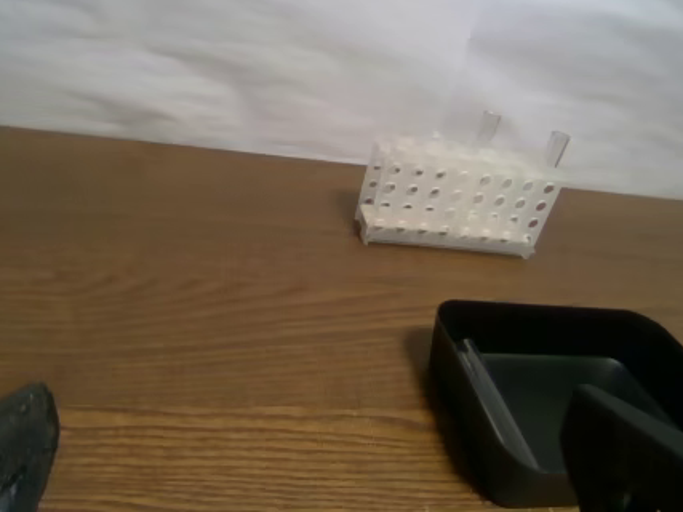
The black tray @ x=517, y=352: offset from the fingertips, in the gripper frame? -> right 15.1cm; down 18.2cm; forward 23.7cm
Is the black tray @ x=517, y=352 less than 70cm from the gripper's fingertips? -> yes
